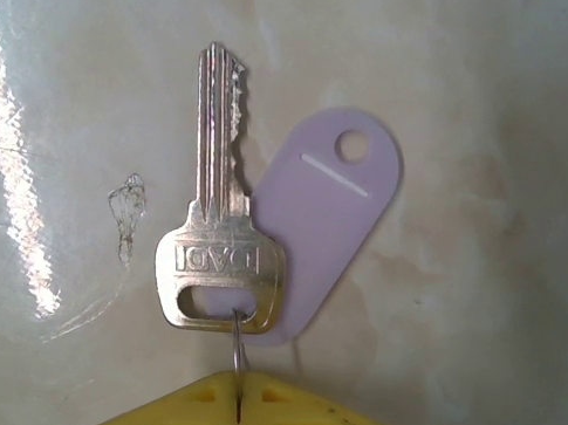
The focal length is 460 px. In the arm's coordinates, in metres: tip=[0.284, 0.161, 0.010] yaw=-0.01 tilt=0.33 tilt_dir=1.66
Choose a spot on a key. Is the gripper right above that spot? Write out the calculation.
Key: at (217, 219)
Going straight down, the gripper lands at: (241, 393)
Error right in the picture ≈ -0.004 m
Error up in the picture ≈ 0.036 m
Picture right, in the arm's axes = (cos(yaw), sin(yaw)) = (cos(-0.01), sin(-0.01)) = (1.000, -0.010)
Picture up, in the arm's axes = (-sin(yaw), cos(yaw)) = (0.010, 1.000)
Move = error right × picture right + error up × picture up = -0.004 × (1.000, -0.010) + 0.036 × (0.010, 1.000) = (-0.004, 0.036) m
Target = tip + move = (0.284, 0.161) + (-0.004, 0.036) = (0.280, 0.197) m
Distance to move = √((-0.004)² + 0.036²) = 0.036 m
Lined up (within 0.02 m)? 0.036 ≥ 0.02, so no
